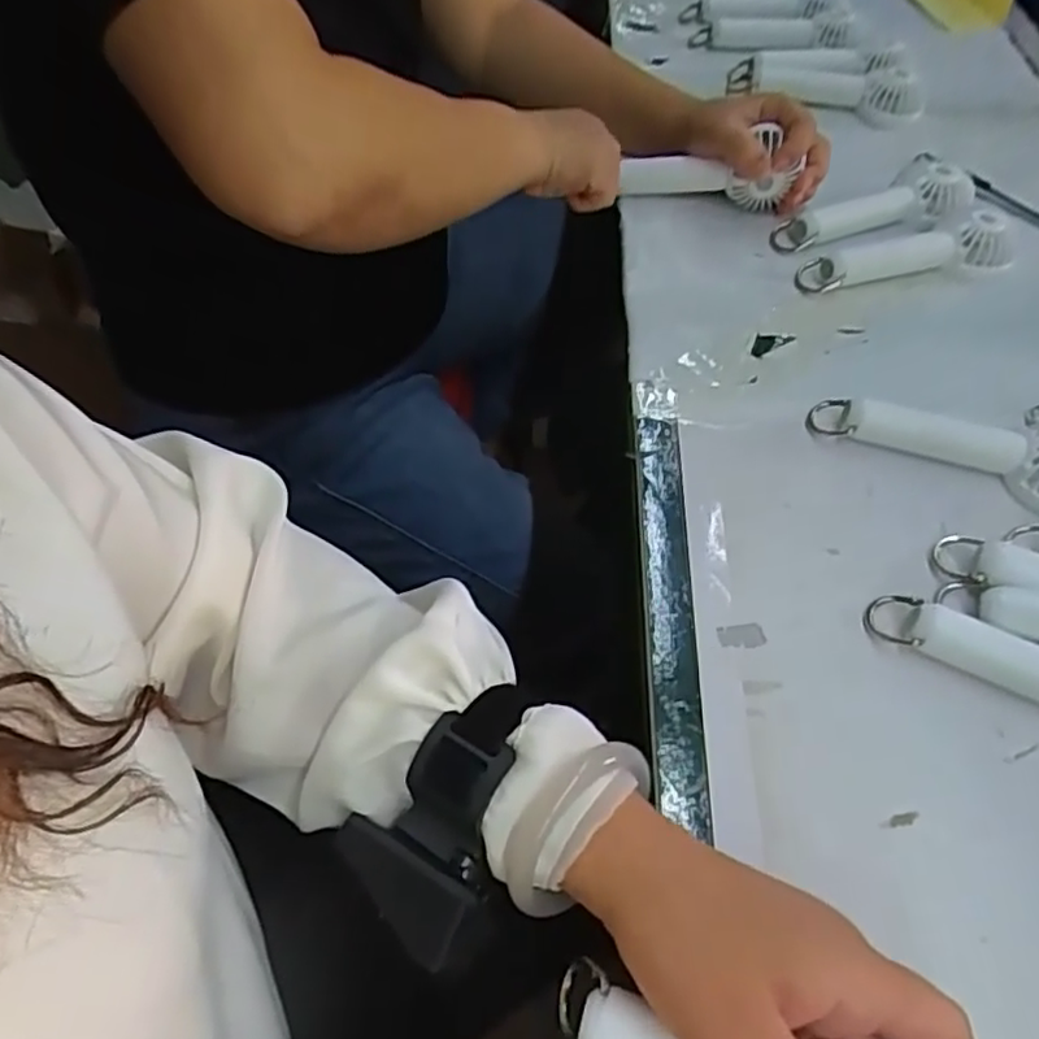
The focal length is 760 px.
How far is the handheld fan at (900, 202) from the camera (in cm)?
56.0
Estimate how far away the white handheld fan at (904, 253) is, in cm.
53.3
